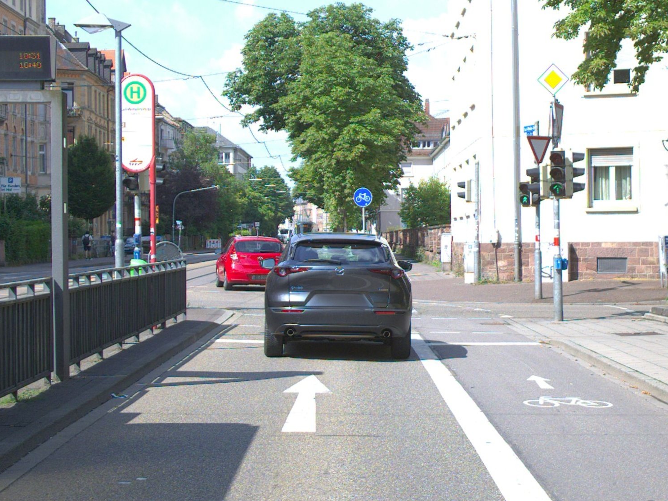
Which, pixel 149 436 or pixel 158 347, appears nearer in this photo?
pixel 149 436

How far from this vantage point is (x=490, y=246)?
4094 cm

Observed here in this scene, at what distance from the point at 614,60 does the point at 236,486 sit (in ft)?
84.2

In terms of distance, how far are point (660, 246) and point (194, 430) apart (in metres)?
29.0

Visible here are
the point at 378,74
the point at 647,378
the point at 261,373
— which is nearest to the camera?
the point at 647,378

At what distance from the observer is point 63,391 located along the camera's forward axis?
45.2ft

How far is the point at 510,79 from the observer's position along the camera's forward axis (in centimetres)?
4066

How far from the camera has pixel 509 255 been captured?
40622mm

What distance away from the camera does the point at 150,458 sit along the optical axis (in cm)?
1038

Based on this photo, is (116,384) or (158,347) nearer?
(116,384)

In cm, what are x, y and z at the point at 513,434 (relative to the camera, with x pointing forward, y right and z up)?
(1161, 135, -138)

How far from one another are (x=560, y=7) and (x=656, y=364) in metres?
19.7

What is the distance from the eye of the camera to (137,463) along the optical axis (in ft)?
33.2

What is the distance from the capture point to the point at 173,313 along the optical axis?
22.0 metres

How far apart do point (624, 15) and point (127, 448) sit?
24094mm

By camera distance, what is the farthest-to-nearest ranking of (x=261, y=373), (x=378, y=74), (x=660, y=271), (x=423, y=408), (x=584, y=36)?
(x=378, y=74) → (x=660, y=271) → (x=584, y=36) → (x=261, y=373) → (x=423, y=408)

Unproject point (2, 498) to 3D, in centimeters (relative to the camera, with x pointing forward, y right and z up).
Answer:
(881, -189, -140)

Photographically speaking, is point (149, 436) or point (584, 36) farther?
point (584, 36)

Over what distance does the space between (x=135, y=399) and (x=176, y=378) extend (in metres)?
2.00

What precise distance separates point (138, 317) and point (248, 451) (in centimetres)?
810

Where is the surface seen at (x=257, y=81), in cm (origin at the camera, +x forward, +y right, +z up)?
(7875, -388, 856)

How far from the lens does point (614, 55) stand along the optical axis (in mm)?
33287

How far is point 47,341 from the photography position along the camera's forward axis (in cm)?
1339
